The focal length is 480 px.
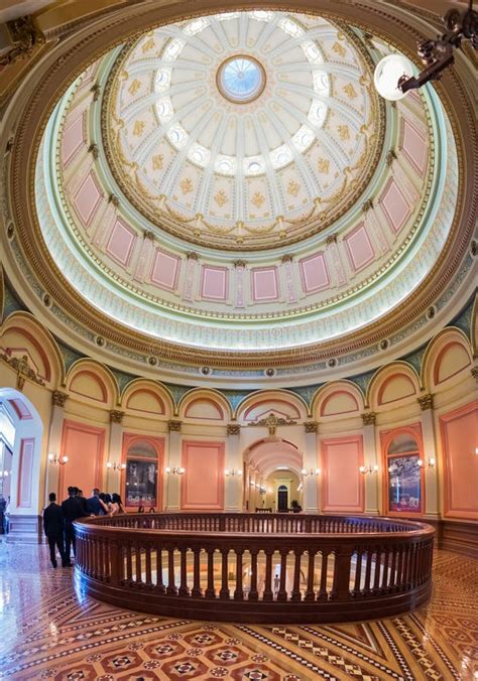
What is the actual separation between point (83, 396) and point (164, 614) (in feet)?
39.9

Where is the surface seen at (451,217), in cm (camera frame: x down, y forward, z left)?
(-384, 1489, -660)

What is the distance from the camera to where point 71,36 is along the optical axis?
23.9 feet

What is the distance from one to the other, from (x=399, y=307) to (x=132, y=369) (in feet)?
35.2

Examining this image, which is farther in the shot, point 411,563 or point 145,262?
point 145,262

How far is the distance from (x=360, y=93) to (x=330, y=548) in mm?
18016

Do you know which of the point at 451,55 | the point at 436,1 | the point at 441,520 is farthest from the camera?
the point at 441,520

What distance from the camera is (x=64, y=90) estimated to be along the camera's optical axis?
979 centimetres

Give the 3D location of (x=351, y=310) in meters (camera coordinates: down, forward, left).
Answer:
(-1.29, 20.78, -4.88)

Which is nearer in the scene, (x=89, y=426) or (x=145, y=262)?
(x=89, y=426)

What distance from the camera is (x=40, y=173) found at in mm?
14844

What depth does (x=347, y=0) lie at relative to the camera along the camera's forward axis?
7.44m

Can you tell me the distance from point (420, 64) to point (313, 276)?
46.4 ft

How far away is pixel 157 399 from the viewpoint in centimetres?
2056

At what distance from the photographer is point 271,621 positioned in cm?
600

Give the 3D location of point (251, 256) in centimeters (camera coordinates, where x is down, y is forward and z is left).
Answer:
(-417, 2370, -62)

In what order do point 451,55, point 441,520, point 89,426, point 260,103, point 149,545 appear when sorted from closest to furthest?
point 451,55
point 149,545
point 441,520
point 89,426
point 260,103

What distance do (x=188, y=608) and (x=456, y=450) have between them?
35.9 feet

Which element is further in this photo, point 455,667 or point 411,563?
point 411,563

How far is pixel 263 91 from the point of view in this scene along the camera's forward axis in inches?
837

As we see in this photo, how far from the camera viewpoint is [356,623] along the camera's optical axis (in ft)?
20.1

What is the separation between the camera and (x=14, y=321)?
13648 millimetres

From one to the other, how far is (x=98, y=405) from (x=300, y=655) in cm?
1454
